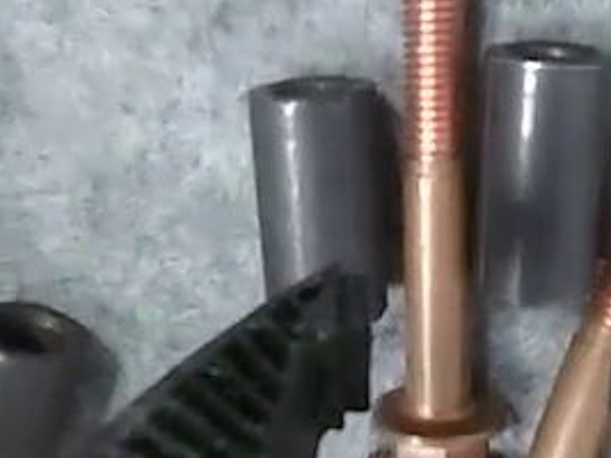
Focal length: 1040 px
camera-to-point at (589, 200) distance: 13.4 cm
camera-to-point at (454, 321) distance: 14.7 cm
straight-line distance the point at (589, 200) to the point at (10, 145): 8.7 cm
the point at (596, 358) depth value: 14.1 cm
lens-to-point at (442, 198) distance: 14.3 cm
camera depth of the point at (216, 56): 15.2 cm
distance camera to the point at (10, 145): 16.2 cm
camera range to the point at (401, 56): 14.6 cm
